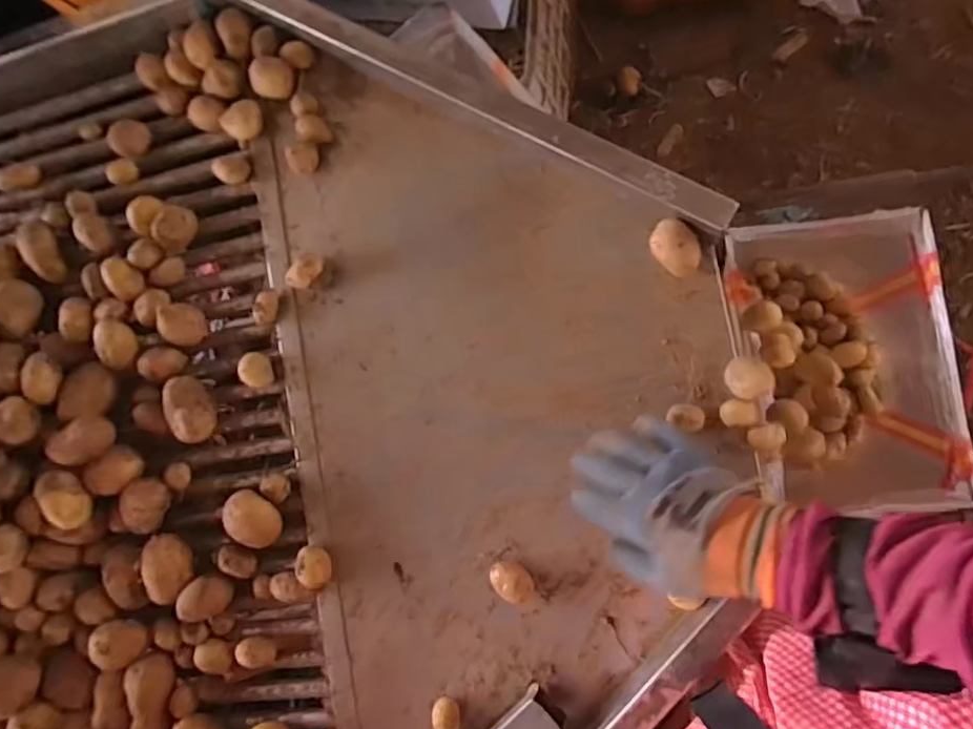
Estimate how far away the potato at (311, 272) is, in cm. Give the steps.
Edge pixels: (284, 275), (332, 276)
Real span ≈ 4.8 cm
Span in pixels = sqrt((332 - 284)^2 + (276 - 275)^2) = 48 px
Focal length ≈ 590 px
Depth = focal length * real span / span in pixels = 590 * 4.8 / 48 = 59.0 cm
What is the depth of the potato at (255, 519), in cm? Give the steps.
Edge pixels: (221, 519), (282, 519)
Real span ≈ 6.3 cm
Span in pixels = 282 - 221 = 61 px
Depth = focal length * real span / span in pixels = 590 * 6.3 / 61 = 60.9 cm
